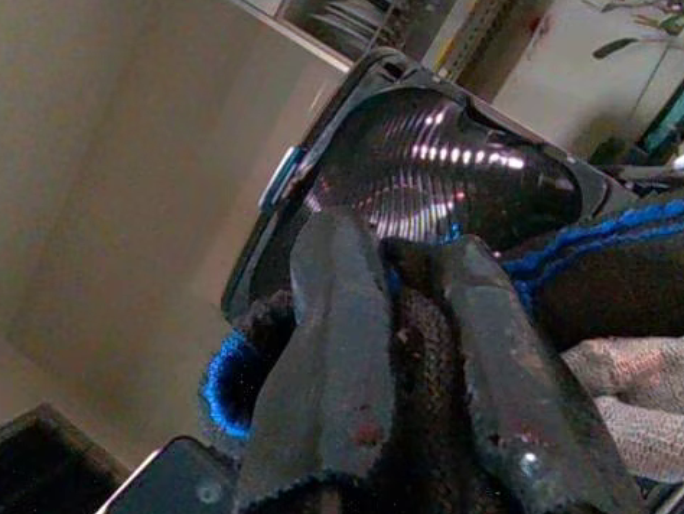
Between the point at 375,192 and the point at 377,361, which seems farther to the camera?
the point at 375,192

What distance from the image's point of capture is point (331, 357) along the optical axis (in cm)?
6.2

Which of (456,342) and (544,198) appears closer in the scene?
(456,342)

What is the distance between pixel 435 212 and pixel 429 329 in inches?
25.66

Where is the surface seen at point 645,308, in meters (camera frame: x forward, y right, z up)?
(0.090, 0.047, -0.008)

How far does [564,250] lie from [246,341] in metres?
0.054

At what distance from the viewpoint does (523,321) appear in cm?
6.9

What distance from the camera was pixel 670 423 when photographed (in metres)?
0.082

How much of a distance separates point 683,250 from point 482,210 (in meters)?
0.612

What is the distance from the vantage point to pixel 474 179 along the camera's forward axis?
2.276ft

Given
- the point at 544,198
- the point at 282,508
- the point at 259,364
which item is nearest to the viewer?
the point at 282,508

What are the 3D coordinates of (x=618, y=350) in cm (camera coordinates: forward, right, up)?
(8.9, 4.3, -1.4)

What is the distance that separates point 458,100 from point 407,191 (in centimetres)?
13.3

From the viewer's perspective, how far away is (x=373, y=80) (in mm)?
774

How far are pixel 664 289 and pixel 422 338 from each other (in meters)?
0.045

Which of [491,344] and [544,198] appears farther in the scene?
[544,198]

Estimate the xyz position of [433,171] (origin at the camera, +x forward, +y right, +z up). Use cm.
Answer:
(71.7, 11.4, 10.7)

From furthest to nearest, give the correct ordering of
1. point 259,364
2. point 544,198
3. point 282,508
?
point 544,198 > point 259,364 > point 282,508

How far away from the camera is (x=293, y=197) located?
829mm

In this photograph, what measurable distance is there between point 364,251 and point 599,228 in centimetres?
4.4

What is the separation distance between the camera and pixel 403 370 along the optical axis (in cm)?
6.5

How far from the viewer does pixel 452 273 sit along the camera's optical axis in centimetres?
7.9

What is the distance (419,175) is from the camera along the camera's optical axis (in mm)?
724
